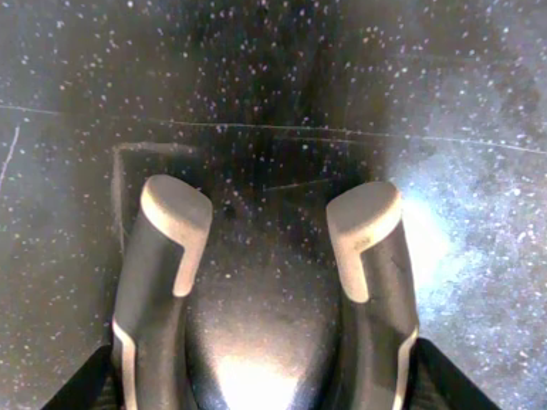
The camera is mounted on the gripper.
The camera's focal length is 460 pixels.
What's the 3D distance the point at 98,165 to the point at 318,57? Roughly 1.7 inches.
What's the 3D distance the point at 490,121 to the point at 465,48? Roughly 0.6 inches.
What's the 3D distance the point at 169,136 to the point at 131,95? Roughly 0.4 inches.
Where along the depth axis is the point at 490,121, counting from the camera? Estimated at 3.3 inches.
What's the z-distance of the point at 318,57 from the camera? The depth is 3.1 inches.
Along the viewing direction, how far away is the point at 98,165? The depth is 3.2 inches.
Camera-to-point at 131,95 range? 3.1 inches, roughly.
